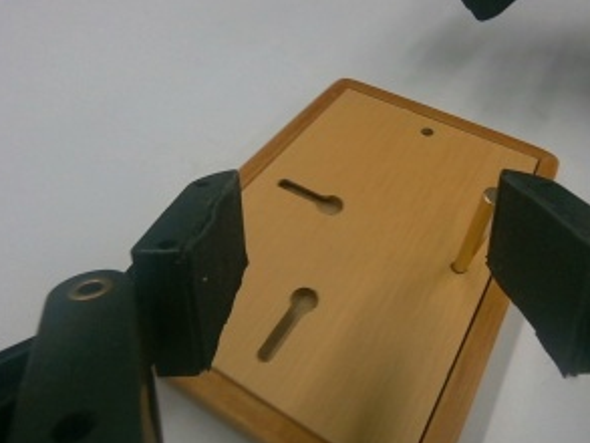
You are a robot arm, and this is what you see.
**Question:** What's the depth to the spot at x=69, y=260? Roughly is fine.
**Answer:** 20 cm

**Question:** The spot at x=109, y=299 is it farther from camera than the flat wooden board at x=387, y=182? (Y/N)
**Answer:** N

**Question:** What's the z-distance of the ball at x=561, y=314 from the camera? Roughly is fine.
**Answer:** I can't see the ball here.

